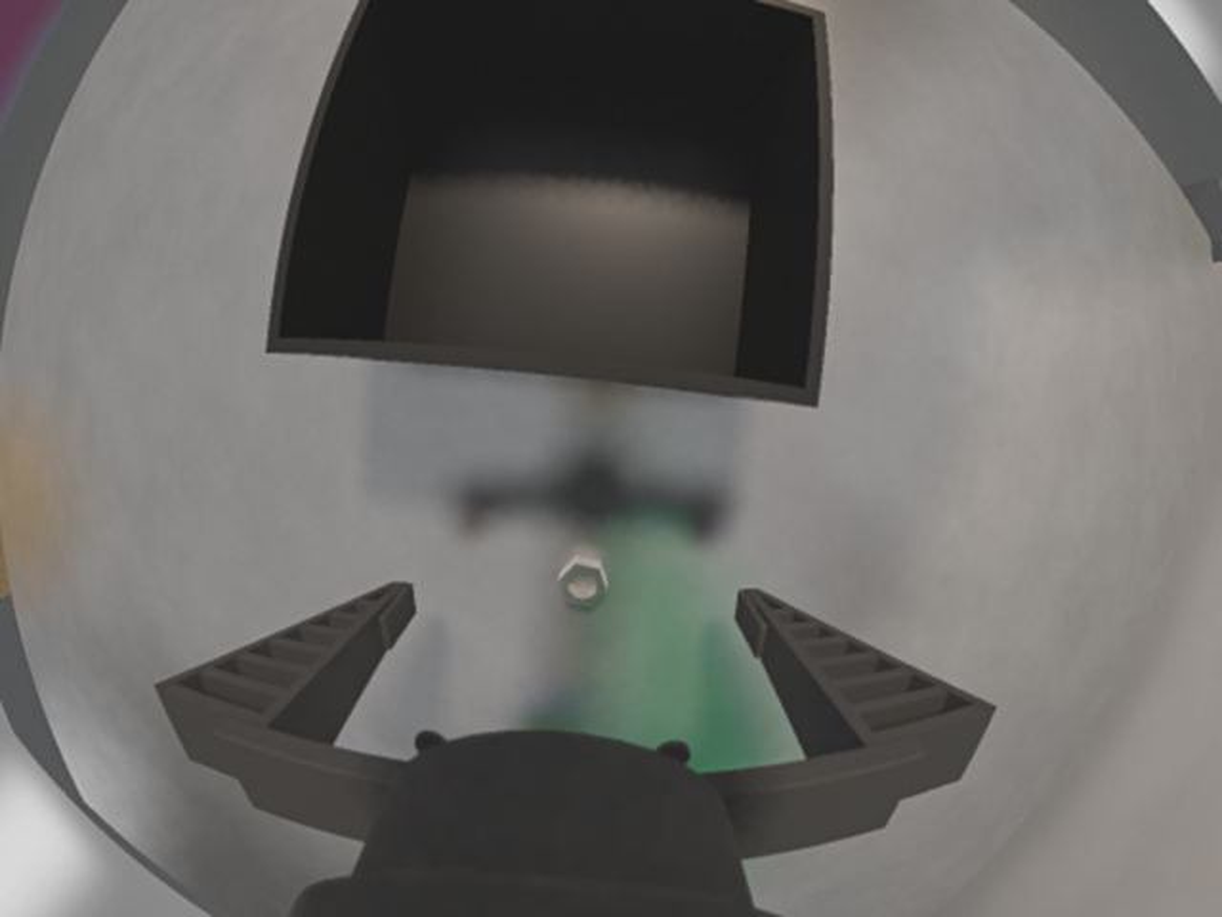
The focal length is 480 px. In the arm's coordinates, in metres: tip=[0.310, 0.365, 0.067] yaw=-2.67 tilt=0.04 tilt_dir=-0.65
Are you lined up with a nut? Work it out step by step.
Nut: pixel (581, 593)
Spot straight below the gripper: (578, 571)
Offset right in the image: about 0.001 m
Offset up in the image: about -0.012 m
Image right, in the arm's axes = (cos(yaw), sin(yaw)) = (cos(-2.67), sin(-2.67)) = (-0.891, -0.454)
Image up, in the arm's axes = (-sin(yaw), cos(yaw)) = (0.454, -0.891)
Move = offset right * image right + offset up * image up = 0.001 * (-0.891, -0.454) + (-0.012) * (0.454, -0.891) = (-0.006, 0.010) m
Target = tip + move = (0.310, 0.365) + (-0.006, 0.010) = (0.304, 0.375) m
Distance to move = sqrt((-0.006)^2 + 0.010^2) = 0.012 m
Lined up (within 0.02 m)? 0.012 < 0.02, so yes
